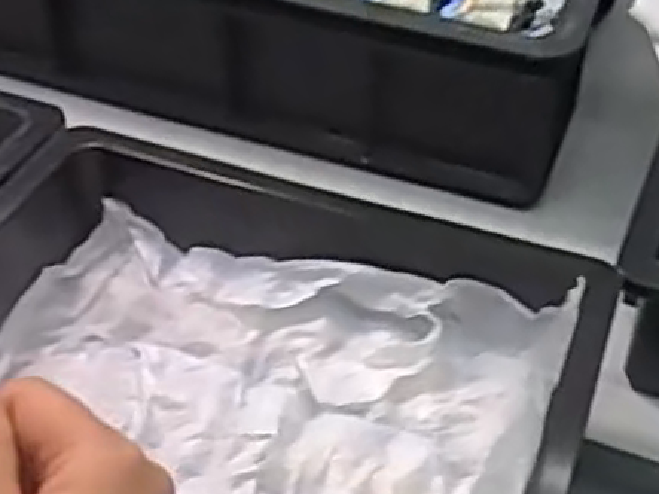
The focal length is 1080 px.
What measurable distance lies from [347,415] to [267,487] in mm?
60

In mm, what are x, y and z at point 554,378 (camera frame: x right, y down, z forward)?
(102, 60, 484)

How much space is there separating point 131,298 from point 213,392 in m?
0.085

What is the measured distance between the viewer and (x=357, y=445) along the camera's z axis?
51.3cm

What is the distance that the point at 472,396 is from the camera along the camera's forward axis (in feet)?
1.758

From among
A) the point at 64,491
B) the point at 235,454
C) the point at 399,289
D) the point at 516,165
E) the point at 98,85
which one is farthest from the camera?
the point at 98,85

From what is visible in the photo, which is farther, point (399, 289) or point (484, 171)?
point (484, 171)

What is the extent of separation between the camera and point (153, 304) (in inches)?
22.74

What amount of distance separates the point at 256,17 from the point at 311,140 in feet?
0.316

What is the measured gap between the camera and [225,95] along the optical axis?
74.7 cm

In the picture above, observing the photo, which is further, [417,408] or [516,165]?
[516,165]

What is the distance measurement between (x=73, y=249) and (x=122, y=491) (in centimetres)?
32.9

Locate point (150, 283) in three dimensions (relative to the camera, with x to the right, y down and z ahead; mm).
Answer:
(-95, 20, 585)

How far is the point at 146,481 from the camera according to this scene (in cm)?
29.9

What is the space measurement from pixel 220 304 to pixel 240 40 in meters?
0.200

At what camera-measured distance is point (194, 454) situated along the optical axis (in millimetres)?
501

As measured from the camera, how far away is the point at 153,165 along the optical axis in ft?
1.901

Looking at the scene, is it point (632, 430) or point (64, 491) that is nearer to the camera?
point (64, 491)

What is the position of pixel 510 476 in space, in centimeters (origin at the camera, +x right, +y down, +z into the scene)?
(7.7, 9.8, 45.6)

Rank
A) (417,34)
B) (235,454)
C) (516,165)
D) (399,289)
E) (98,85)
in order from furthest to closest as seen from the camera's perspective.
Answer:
(98,85) → (516,165) → (417,34) → (399,289) → (235,454)

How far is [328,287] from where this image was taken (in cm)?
56.2

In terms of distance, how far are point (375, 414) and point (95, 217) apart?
0.630 ft

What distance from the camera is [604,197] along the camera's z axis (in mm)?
731
